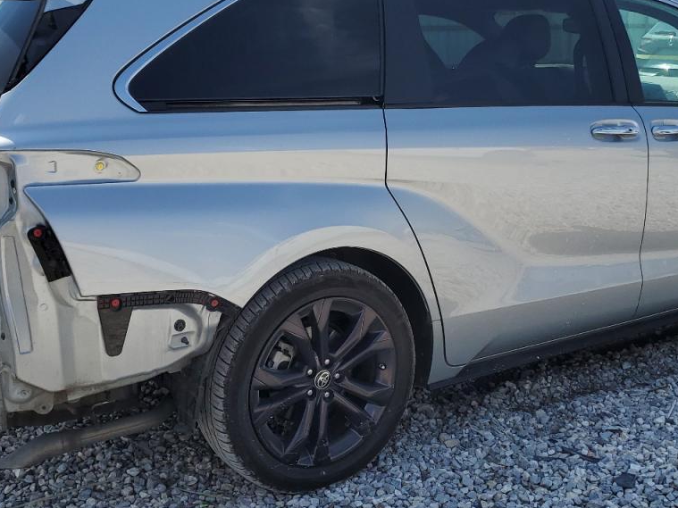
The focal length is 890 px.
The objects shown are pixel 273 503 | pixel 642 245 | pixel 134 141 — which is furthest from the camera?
pixel 642 245

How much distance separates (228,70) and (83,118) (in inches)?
20.6

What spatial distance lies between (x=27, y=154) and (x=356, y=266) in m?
1.19

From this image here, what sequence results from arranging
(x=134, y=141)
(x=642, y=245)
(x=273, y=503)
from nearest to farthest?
(x=134, y=141) → (x=273, y=503) → (x=642, y=245)

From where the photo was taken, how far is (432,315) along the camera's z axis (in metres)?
3.42

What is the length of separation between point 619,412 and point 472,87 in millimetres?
1582

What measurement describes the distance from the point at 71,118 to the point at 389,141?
3.61 ft

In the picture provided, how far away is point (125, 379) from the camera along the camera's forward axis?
2.86 meters

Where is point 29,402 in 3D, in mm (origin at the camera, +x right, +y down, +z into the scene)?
(-948, 454, 2813)

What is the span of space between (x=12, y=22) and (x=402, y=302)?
169 cm

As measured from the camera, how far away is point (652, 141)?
153 inches

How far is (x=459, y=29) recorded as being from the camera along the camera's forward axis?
3533 mm

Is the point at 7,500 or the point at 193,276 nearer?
the point at 193,276

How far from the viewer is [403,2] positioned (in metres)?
3.37

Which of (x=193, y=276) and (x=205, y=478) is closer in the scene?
(x=193, y=276)

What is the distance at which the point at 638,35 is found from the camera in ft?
13.2

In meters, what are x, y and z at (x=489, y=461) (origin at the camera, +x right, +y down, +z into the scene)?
(0.59, 0.81, 3.52)

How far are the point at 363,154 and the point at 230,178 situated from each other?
51 cm

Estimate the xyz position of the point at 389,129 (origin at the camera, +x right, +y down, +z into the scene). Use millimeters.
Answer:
(185, -450, 3216)

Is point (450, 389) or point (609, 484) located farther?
point (450, 389)

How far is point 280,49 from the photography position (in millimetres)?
3095

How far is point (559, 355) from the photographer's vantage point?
4603mm

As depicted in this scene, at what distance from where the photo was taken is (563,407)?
156 inches
